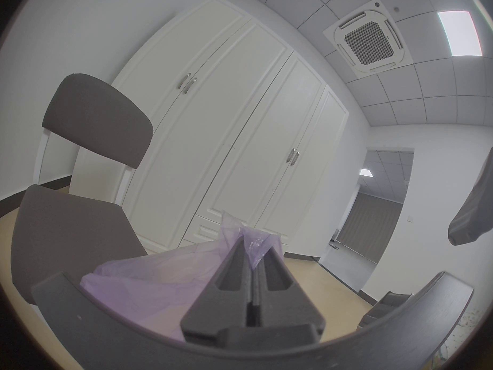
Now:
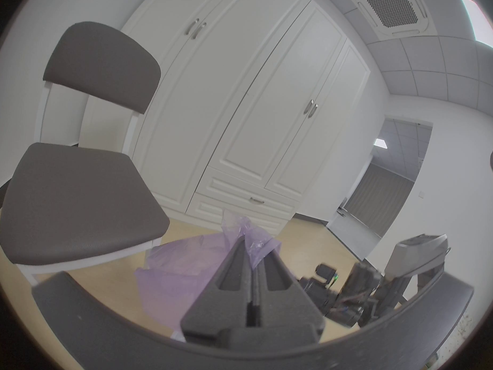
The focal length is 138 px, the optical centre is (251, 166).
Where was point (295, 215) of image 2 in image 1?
[285, 254]
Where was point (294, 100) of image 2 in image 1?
[277, 150]
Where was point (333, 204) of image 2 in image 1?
[324, 238]
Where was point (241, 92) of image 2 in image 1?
[228, 146]
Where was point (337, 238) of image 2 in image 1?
[330, 273]
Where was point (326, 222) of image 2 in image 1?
[318, 258]
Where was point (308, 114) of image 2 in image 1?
[290, 162]
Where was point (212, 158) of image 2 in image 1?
[199, 207]
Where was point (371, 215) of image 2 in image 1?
[365, 243]
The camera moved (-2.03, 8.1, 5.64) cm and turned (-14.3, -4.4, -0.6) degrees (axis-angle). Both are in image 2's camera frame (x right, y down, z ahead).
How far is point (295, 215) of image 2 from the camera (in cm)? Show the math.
In image 1: (285, 254)
Lens distortion: too large to triangulate
Depth by eye ≈ 193.1 cm
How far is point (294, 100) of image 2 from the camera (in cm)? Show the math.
In image 1: (277, 150)
Lens distortion: too large to triangulate
Depth by eye ≈ 75.8 cm
